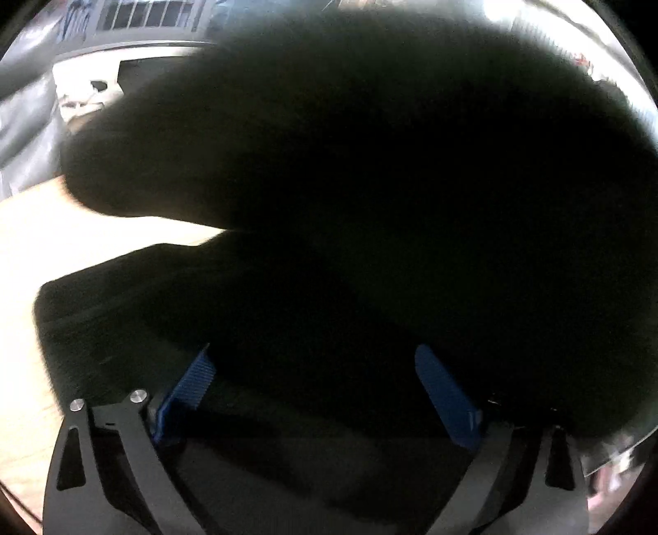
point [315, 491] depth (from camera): 76 millimetres.
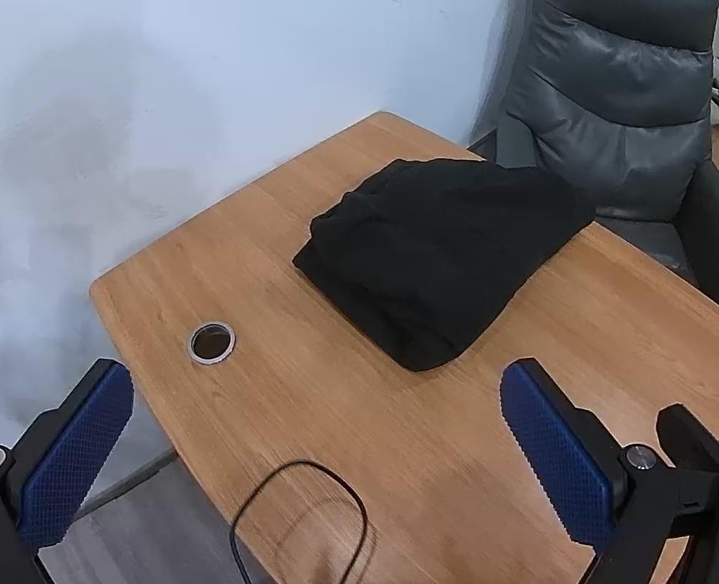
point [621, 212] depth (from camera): 1097 millimetres.
